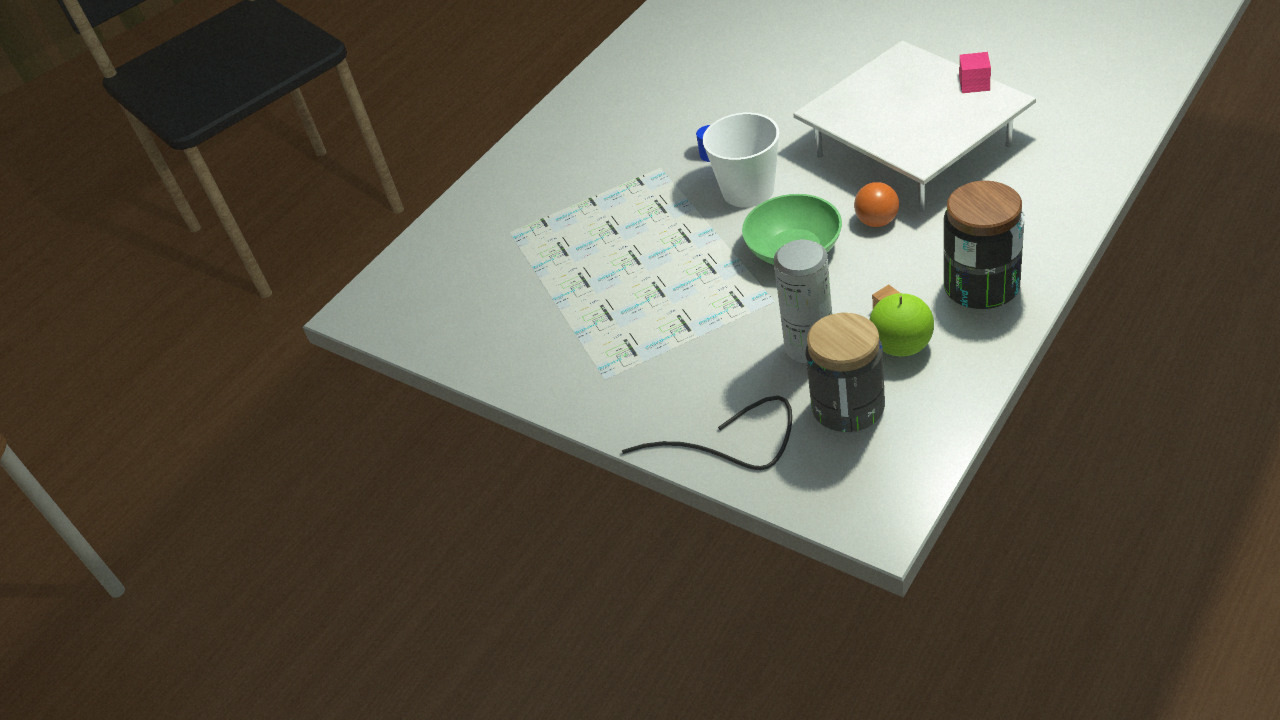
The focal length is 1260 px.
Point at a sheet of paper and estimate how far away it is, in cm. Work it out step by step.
Pixel: (638, 272)
Endpoints: (557, 306), (716, 233)
Size in pixels = √((716 − 557)² + (306 − 233)²) = 175 px
Actual size ≈ 20.9 cm
Distance from the camera = focal length × actual size / size in pixels = 1260 × 20.9 / 175 = 150.5 cm
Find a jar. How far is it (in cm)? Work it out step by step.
Pixel: (845, 372)
Endpoints: (842, 313), (847, 431)
Size in pixels = √((847 − 842)² + (431 − 313)²) = 118 px
Actual size ≈ 11.7 cm
Distance from the camera = focal length × actual size / size in pixels = 1260 × 11.7 / 118 = 124.9 cm
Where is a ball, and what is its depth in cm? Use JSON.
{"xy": [876, 204], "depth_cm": 142.0}
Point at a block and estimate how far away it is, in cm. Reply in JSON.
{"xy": [974, 72], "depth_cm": 147.0}
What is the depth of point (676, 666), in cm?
209.4
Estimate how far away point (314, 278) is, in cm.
296.3
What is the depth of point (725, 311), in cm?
140.2
